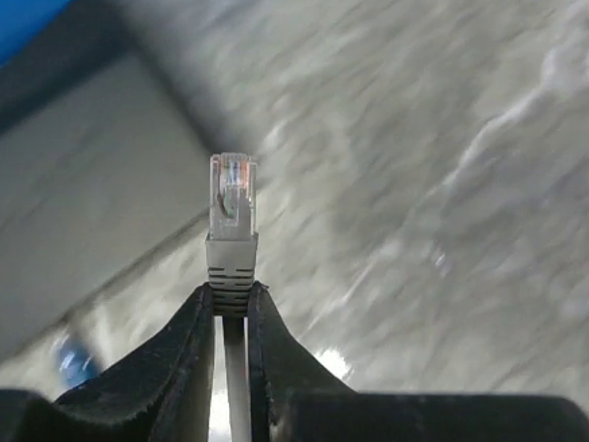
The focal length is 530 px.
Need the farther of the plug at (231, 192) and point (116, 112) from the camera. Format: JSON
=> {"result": "point (116, 112)"}
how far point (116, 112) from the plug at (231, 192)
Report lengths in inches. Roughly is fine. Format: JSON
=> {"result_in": 4}
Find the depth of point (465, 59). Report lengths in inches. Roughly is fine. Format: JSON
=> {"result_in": 8}
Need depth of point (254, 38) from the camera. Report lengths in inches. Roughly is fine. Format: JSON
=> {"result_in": 9}
